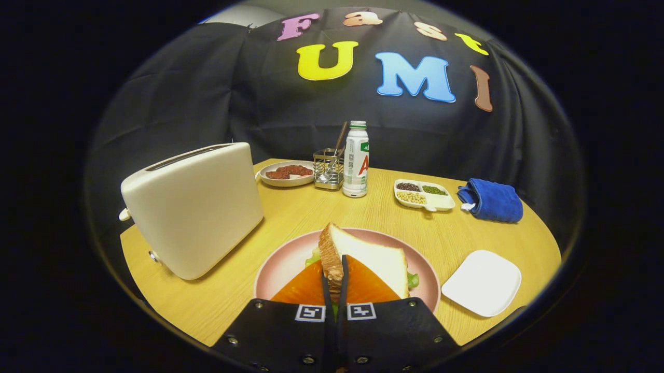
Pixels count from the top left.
Camera distance of the white bottle at (356, 160), in cm? ~34.7 cm
Between the pink plate at (282, 261) and the white bottle at (356, 160), what's the distance, in cm? ~26.0 cm
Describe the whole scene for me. A gripper reaches over a light wooden table toward bread and greens on a plate. Around it are a toaster, a bottle, a bowl of reddish food, a divided dish and a small empty white dish. Behind the table hangs dark fabric decorated with colourful letters.
Is the cream toaster at (194, 206) nearer the camera than the pink plate at (282, 261), or is it the reverse? the cream toaster
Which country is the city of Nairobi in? Nairobi is in Kenya.
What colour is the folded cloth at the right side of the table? Blue
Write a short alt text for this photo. A fisheye view of a gripper reaching toward a sandwich on a plate, with a toaster and other items on a wooden table.
